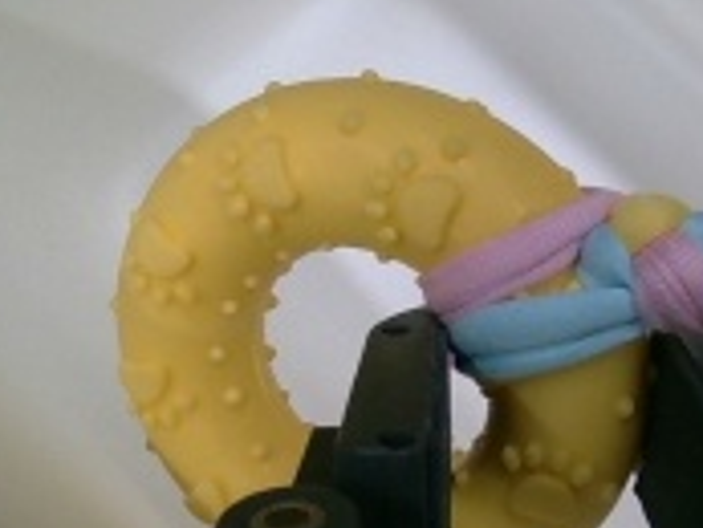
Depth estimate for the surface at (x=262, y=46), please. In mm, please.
256 millimeters or so.

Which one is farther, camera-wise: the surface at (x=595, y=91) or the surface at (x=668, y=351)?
My answer is the surface at (x=595, y=91).

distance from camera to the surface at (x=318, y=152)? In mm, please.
It's 101 millimeters away.

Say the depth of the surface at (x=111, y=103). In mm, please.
Around 241 millimeters.

